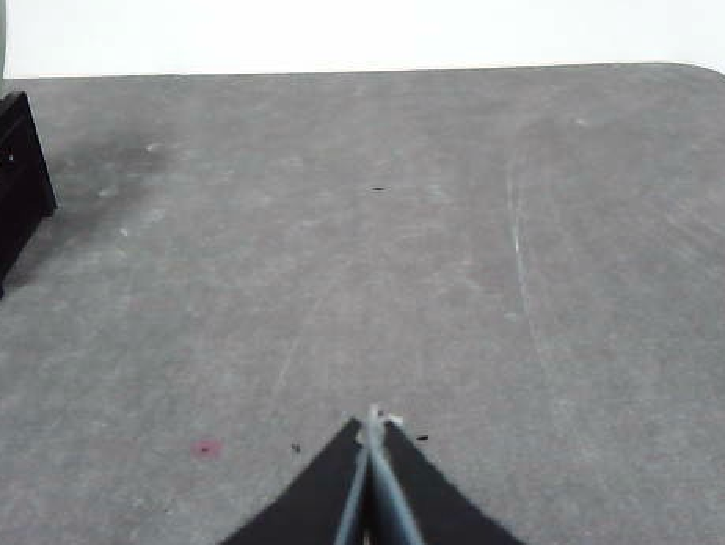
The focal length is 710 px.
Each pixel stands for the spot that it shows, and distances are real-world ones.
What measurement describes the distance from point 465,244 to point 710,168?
0.224m

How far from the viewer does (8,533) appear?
0.255 m

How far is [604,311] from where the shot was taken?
37.0 centimetres

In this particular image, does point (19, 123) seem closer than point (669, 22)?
Yes

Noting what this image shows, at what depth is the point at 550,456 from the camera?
0.929 feet

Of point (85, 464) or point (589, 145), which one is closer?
point (85, 464)

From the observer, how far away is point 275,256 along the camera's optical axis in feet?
1.380

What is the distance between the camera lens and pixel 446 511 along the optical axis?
0.301 ft

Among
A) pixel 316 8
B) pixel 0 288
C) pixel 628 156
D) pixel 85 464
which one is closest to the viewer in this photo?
pixel 85 464

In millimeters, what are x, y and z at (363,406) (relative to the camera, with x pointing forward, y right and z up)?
(309, 0, -59)

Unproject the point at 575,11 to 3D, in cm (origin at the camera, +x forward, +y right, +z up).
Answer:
(72.7, 21.6, 26.5)

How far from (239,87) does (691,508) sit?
568 mm

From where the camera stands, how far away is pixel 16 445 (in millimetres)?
291

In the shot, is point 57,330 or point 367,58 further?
point 367,58

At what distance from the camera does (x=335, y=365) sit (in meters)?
0.334

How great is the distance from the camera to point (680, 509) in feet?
0.853

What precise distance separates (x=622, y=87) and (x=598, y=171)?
0.709 feet

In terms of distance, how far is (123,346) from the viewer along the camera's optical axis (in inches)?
13.68

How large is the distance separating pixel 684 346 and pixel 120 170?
400 millimetres

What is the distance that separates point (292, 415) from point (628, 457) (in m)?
0.140

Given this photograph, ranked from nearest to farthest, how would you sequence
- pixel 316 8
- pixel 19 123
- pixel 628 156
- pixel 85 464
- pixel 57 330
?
pixel 85 464
pixel 57 330
pixel 19 123
pixel 628 156
pixel 316 8

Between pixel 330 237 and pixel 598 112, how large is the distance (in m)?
0.325

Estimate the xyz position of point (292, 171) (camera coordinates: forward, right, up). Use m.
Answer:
(0.526, -0.051, 0.074)
